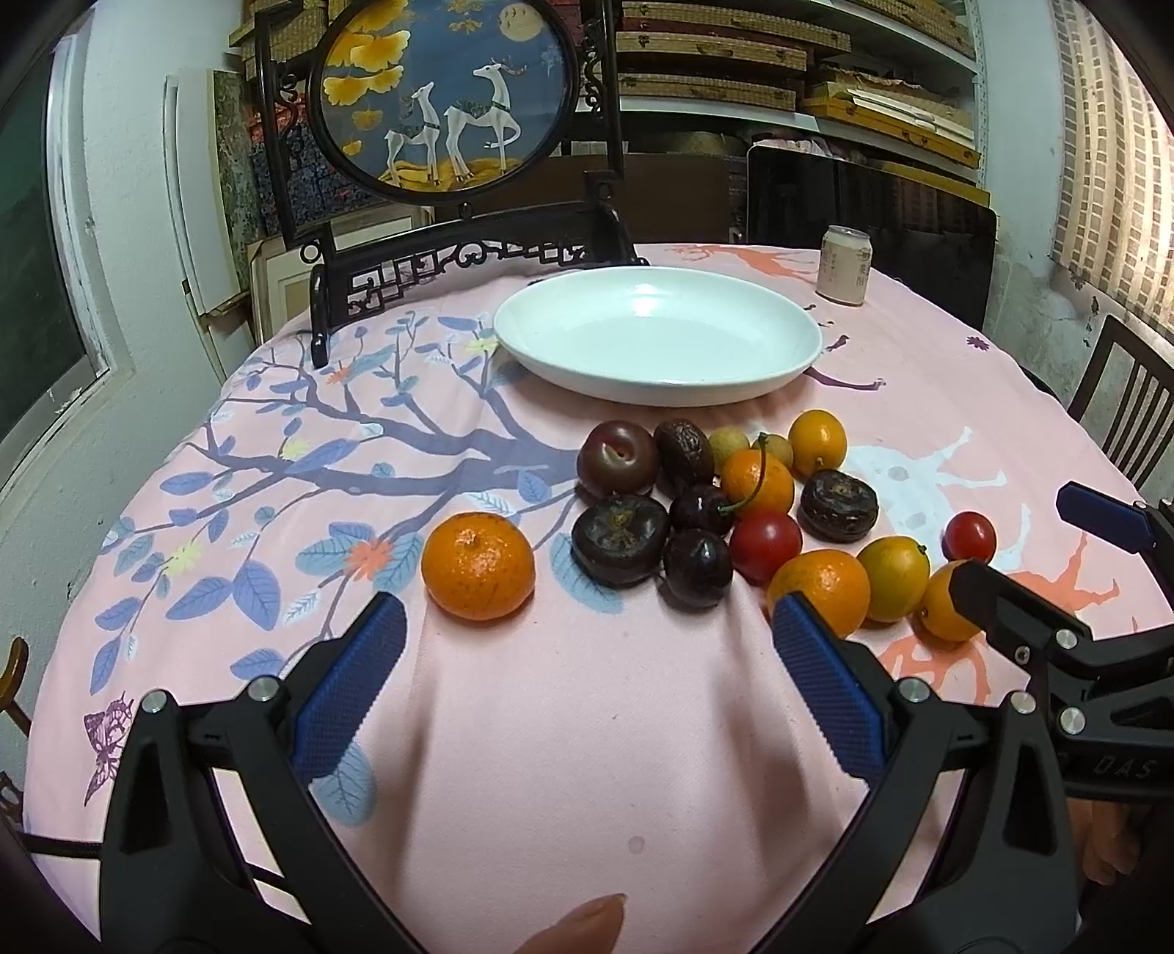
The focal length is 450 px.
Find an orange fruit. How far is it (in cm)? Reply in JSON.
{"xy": [478, 561], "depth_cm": 16.2}
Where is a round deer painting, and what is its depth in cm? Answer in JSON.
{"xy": [430, 97], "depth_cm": 33.6}
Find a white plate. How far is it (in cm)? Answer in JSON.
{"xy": [629, 336], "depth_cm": 36.9}
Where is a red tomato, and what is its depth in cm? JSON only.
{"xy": [768, 538], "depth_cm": 17.1}
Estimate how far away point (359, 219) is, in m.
1.030
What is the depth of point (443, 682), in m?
0.153
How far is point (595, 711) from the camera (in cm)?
14.4
